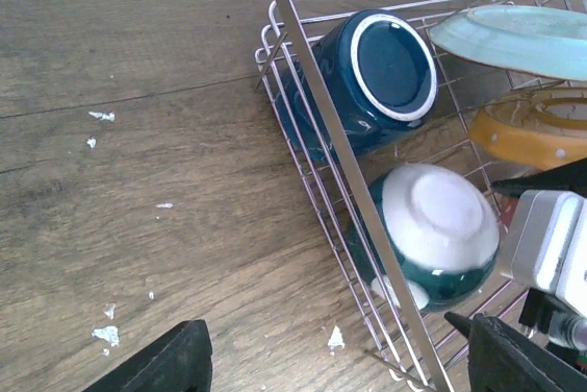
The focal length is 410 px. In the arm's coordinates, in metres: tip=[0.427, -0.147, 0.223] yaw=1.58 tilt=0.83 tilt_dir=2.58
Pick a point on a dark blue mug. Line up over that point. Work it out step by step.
Dark blue mug: pixel (376, 65)
Going straight down, the gripper lands at: (179, 310)
Error right in the image ≈ 0.083 m
Error up in the image ≈ 0.145 m
Image right, in the arm's axes = (cos(yaw), sin(yaw)) = (cos(1.58), sin(1.58)) = (-0.009, 1.000)
Image up, in the arm's axes = (-sin(yaw), cos(yaw)) = (-1.000, -0.009)
Move = error right × image right + error up × image up = 0.083 × (-0.009, 1.000) + 0.145 × (-1.000, -0.009) = (-0.146, 0.082) m
New position = tip + move = (0.427, -0.147) + (-0.146, 0.082) = (0.281, -0.065) m
Distance to move = √((-0.146)² + 0.082²) = 0.167 m
Lined up before the move (within 0.02 m)? 0.167 ≥ 0.02, so no
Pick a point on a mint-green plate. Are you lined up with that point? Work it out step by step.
Mint-green plate: pixel (535, 40)
Going straight down, the gripper lands at: (179, 310)
Error right in the image ≈ 0.222 m
Error up in the image ≈ 0.199 m
Image right, in the arm's axes = (cos(yaw), sin(yaw)) = (cos(1.58), sin(1.58)) = (-0.009, 1.000)
Image up, in the arm's axes = (-sin(yaw), cos(yaw)) = (-1.000, -0.009)
Move = error right × image right + error up × image up = 0.222 × (-0.009, 1.000) + 0.199 × (-1.000, -0.009) = (-0.201, 0.220) m
New position = tip + move = (0.427, -0.147) + (-0.201, 0.220) = (0.226, 0.073) m
Distance to move = √((-0.201)² + 0.220²) = 0.298 m
Lined up (within 0.02 m)? 0.298 ≥ 0.02, so no
